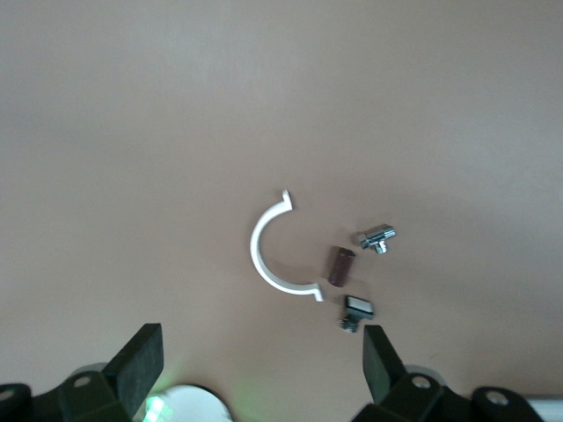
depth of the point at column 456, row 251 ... 579mm.
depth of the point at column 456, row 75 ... 507mm.
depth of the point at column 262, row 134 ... 552mm.
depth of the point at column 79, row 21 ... 528mm.
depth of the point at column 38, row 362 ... 714mm.
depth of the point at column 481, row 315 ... 607mm.
